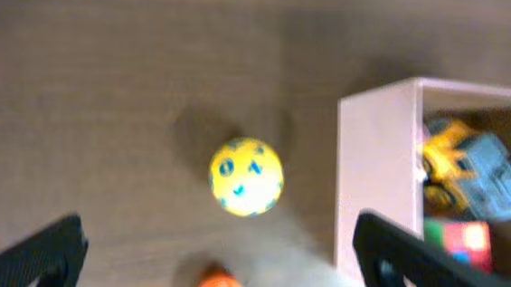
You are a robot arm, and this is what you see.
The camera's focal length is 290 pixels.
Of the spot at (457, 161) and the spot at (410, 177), the spot at (457, 161) is lower.
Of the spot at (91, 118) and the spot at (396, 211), the spot at (396, 211) is higher.
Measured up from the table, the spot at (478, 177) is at 66 mm.
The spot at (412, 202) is 101 mm above the table.
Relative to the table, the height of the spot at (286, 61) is 0 mm.
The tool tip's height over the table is 202 mm.
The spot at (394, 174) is 83 mm above the table.
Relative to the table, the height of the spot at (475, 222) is 48 mm.
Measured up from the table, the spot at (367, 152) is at 49 mm.
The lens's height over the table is 298 mm.
